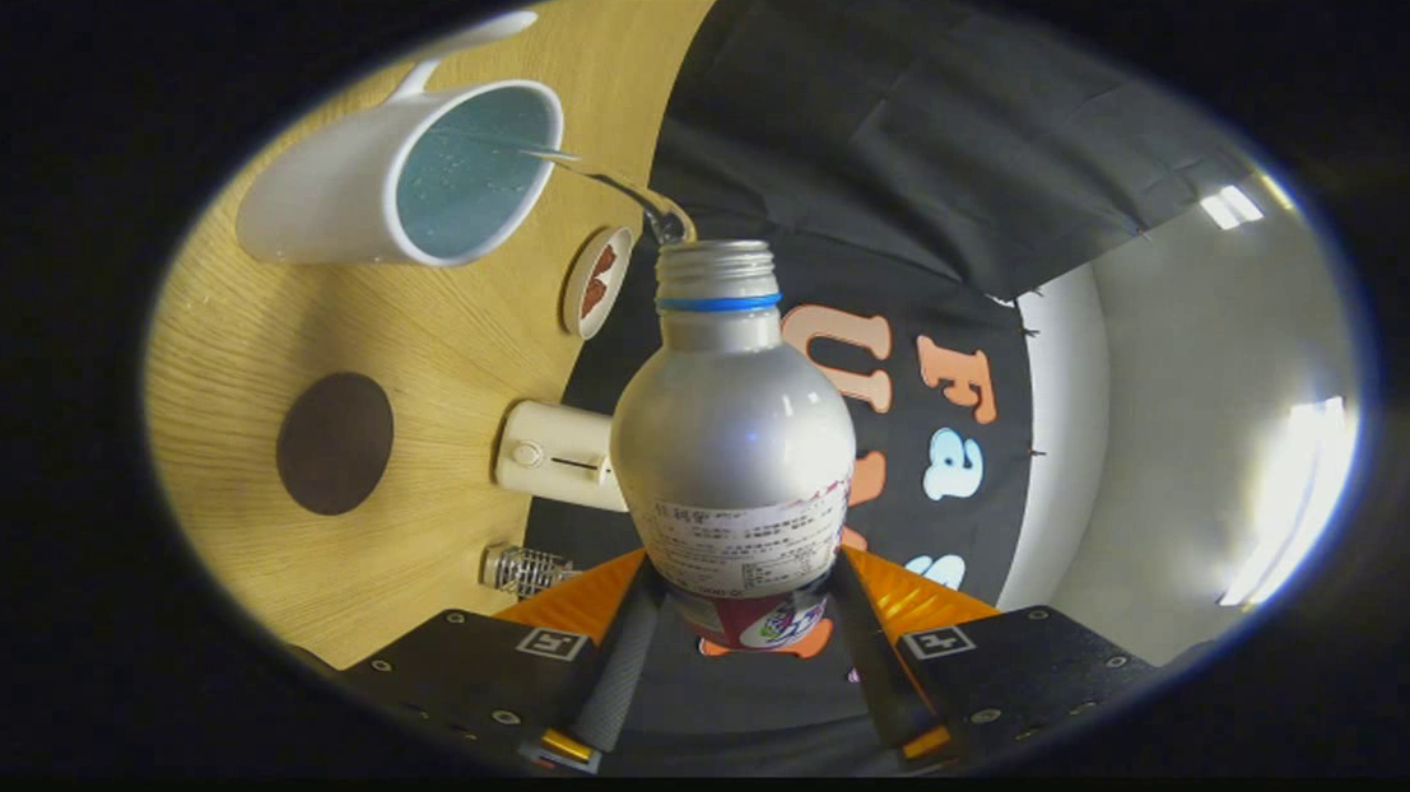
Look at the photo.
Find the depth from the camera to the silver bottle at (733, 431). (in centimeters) ~8.9 centimetres
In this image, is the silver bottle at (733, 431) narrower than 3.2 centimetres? no
